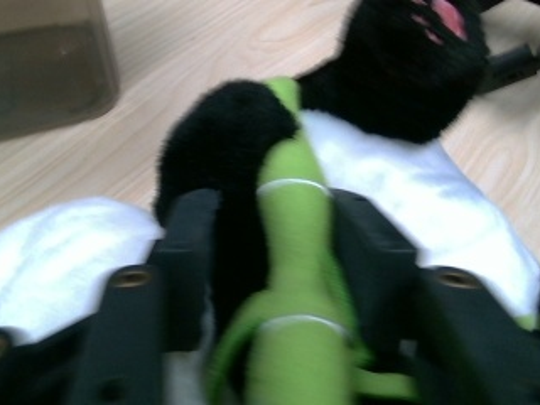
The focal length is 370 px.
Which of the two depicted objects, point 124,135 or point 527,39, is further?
point 527,39

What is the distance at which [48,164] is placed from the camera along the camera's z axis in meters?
0.224

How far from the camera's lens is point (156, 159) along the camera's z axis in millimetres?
233

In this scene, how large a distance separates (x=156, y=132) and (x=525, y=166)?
9.72 inches

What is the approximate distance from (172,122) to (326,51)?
14.2cm

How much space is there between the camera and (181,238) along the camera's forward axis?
0.078 meters

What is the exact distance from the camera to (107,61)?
225 mm

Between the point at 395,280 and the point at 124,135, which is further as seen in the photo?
the point at 124,135

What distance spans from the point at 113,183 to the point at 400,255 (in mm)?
194

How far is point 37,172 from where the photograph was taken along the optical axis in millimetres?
220

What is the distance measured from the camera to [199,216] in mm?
89

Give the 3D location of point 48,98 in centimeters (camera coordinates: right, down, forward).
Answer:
(-13.9, -6.5, 21.8)

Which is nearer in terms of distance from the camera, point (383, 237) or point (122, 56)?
point (383, 237)

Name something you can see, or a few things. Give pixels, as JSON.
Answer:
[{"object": "green bamboo stalk", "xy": [296, 210]}]

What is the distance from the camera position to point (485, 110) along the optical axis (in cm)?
28.0

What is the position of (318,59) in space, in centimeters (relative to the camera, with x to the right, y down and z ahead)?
(3.8, -11.4, 29.7)

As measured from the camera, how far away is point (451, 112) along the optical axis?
0.137 metres

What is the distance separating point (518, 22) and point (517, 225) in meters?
0.214
